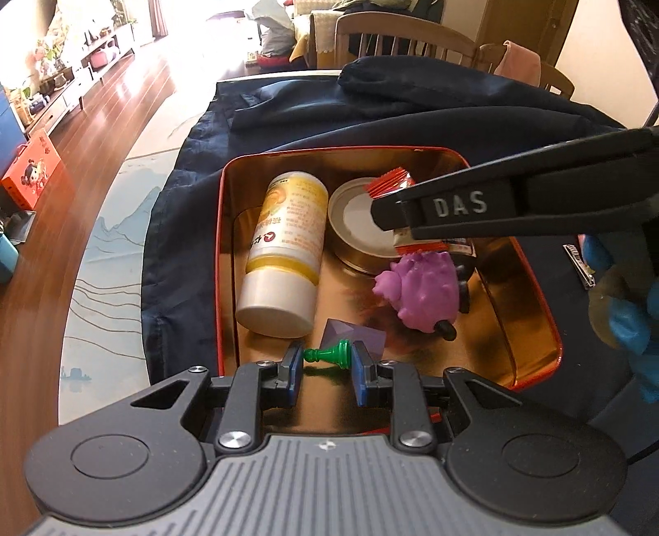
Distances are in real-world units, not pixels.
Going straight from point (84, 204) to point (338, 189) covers 1.75 metres.
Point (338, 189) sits 0.22 metres from the camera.
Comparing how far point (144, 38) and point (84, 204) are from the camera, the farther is point (144, 38).
